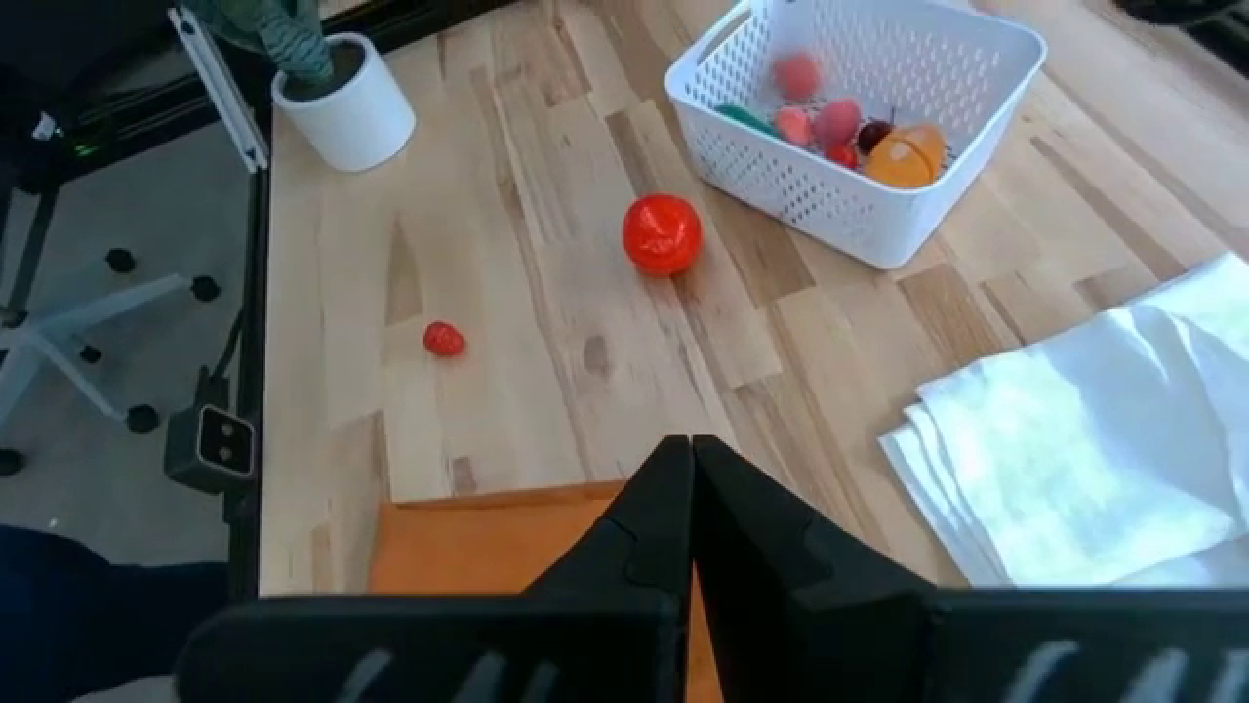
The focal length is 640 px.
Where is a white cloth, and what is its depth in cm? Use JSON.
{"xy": [1068, 450], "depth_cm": 32.8}
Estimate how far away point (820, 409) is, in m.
0.377
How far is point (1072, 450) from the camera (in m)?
0.327
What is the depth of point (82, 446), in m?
1.624
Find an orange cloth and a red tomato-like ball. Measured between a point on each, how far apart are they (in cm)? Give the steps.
Orange cloth: pixel (461, 545), depth ≈ 37.3 cm
Red tomato-like ball: pixel (660, 217), depth ≈ 42.0 cm
Offset in the image plane ≈ 23.6 cm
Depth offset = 42.0 - 37.3 = 4.7 cm
Distance = √(offset in the image plane² + depth offset²) = √(23.6² + 4.7²) = 24.1 cm
